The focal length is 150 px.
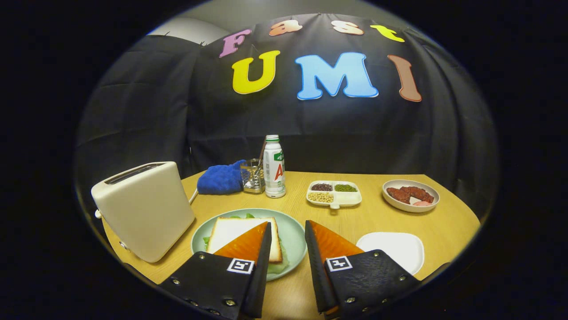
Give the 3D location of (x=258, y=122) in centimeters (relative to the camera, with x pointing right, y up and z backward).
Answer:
(-14.8, 24.2, -67.8)

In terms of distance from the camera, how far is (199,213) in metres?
0.338

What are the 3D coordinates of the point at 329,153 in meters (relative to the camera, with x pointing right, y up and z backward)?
(0.173, 0.062, -0.602)

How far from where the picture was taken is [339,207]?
0.359 meters

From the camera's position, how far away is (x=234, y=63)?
2.063 feet

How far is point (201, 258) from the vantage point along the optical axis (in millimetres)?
60

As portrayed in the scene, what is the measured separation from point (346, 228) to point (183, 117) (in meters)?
1.198

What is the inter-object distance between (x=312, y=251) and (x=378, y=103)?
25.14 inches

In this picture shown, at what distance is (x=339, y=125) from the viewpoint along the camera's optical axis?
1.814 feet

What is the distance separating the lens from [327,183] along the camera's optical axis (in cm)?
48.7

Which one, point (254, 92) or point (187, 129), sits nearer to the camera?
point (254, 92)

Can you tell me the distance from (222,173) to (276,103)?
16.87 inches

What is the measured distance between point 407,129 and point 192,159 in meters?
1.352

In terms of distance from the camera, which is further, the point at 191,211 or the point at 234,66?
the point at 234,66

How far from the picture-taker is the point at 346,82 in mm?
480

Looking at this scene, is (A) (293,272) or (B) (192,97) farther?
(B) (192,97)

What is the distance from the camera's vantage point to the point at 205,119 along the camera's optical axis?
2.611 ft

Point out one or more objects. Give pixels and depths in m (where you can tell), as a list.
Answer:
- cream boxy toaster (144, 209)
- empty white square tray (394, 248): 0.167 m
- square white bread slice (234, 231)
- round pale-green plate (293, 230): 0.262 m
- leafy greens (278, 266): 0.154 m
- light wooden table (443, 222)
